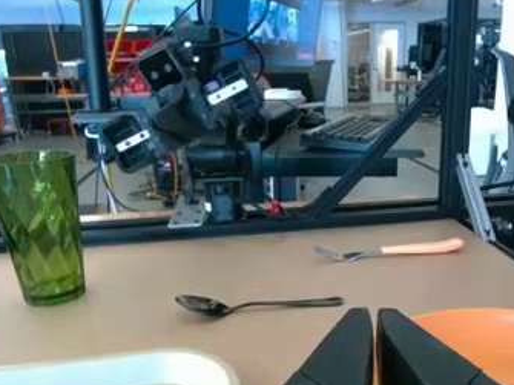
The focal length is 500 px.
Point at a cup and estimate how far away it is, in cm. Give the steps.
Location: (28, 177)
Edge pixels: (25, 153), (37, 304)
Size in pixels = √((37 − 25)² + (304 − 153)²) = 151 px
Real size ≈ 16.3 cm
Distance from the camera = focal length × real size ÷ size in pixels = 500 × 16.3 ÷ 151 = 54.0 cm
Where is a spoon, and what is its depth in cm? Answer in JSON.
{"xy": [212, 309], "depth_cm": 50.6}
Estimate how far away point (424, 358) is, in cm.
7.9
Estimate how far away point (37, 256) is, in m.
0.525
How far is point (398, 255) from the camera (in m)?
0.648
